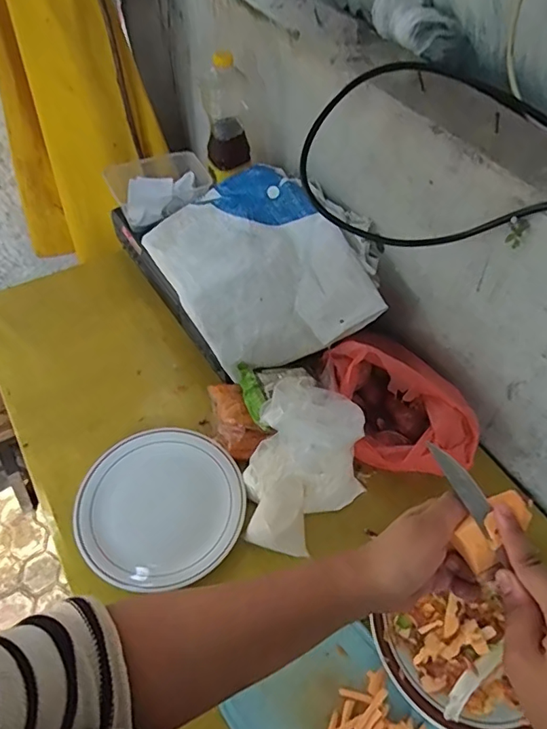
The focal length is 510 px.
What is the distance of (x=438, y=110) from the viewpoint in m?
0.609

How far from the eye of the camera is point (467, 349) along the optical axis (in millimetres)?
728

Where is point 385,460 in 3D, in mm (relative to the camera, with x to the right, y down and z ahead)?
(155, 133, 707)

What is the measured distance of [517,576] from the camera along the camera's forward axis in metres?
0.333

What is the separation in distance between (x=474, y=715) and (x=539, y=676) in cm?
33.8

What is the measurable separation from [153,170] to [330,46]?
17.35 inches

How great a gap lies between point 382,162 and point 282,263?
0.665ft

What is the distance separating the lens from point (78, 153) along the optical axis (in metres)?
1.100

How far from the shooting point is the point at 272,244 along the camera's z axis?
0.803 meters

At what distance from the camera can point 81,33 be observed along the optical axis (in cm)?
92.2

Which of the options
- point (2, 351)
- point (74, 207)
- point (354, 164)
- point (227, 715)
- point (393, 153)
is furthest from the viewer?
point (74, 207)

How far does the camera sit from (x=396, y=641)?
1.965 ft

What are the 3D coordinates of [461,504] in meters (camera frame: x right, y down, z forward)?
(0.137, 0.102, 0.371)

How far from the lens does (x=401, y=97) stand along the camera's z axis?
643 mm

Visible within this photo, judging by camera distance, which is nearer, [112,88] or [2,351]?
[2,351]

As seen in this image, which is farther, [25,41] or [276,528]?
[25,41]

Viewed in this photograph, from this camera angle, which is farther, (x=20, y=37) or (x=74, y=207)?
(x=74, y=207)

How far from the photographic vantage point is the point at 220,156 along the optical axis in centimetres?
88.8

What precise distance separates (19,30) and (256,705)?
1104mm

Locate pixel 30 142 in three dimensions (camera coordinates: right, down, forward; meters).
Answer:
(-0.507, -0.463, 1.062)

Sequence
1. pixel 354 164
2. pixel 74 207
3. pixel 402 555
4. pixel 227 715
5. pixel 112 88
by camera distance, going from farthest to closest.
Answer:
pixel 74 207, pixel 112 88, pixel 354 164, pixel 227 715, pixel 402 555

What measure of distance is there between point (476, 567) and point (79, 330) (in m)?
0.743

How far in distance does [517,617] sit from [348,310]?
509 millimetres
